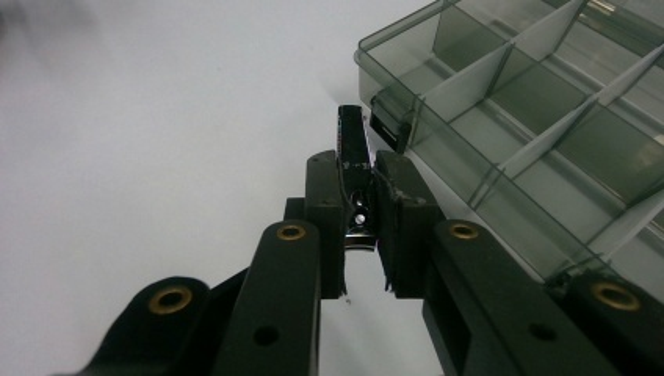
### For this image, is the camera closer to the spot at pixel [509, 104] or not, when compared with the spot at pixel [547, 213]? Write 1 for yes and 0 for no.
0

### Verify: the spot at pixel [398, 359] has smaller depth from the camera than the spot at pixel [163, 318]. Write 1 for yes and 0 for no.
0

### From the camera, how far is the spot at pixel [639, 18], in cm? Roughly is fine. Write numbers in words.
Eighteen centimetres.

